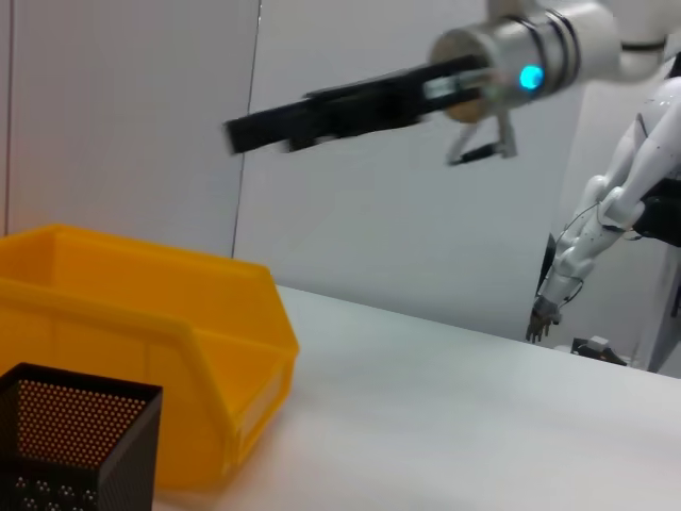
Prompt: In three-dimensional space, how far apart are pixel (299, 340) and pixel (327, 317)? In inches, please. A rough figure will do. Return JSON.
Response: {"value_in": 3}

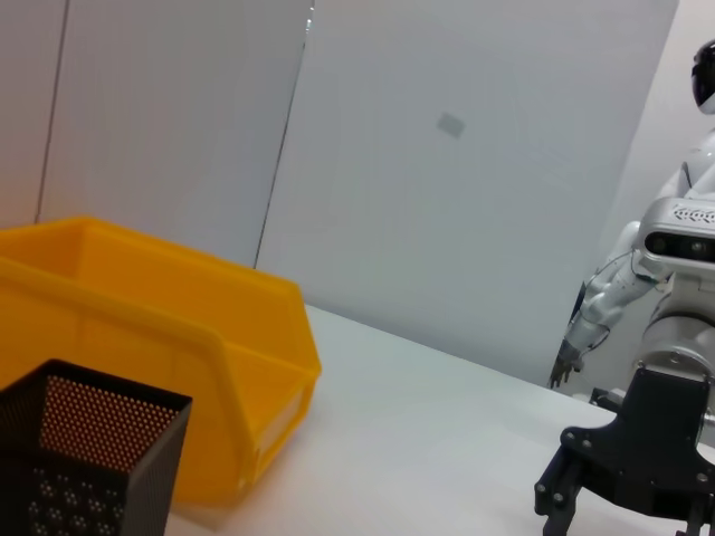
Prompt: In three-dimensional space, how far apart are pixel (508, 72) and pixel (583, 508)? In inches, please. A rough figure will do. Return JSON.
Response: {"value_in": 19}

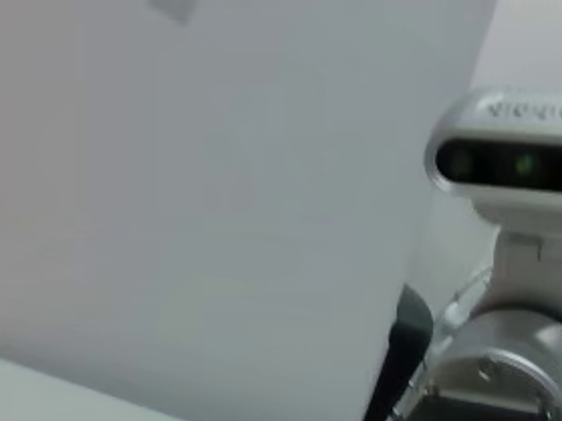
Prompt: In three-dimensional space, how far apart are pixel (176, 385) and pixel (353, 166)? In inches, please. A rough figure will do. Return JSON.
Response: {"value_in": 8}

